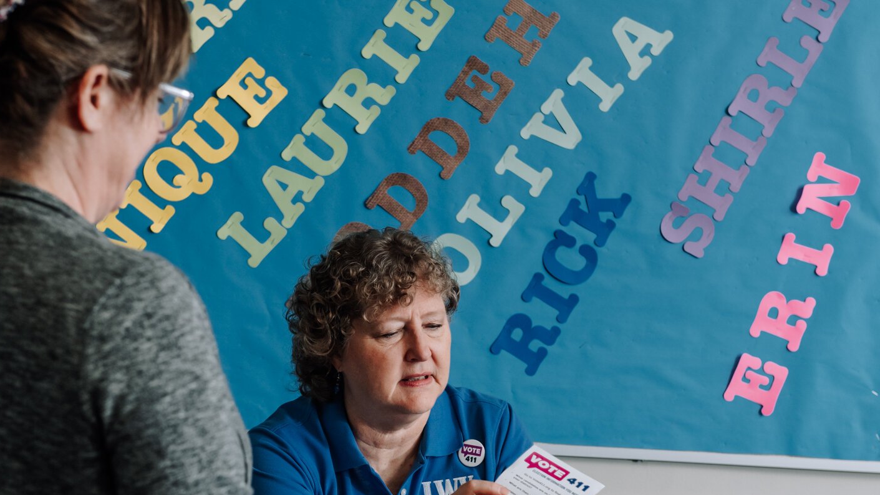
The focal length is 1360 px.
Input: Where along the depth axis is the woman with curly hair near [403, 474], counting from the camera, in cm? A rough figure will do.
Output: Depth: 176 cm.
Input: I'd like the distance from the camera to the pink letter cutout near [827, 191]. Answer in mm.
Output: It's roughly 2240 mm from the lens.
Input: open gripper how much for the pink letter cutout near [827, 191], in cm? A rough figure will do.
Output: Probably around 10 cm.
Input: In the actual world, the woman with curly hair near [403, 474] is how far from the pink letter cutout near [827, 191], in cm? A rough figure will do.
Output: Somewhere around 95 cm.
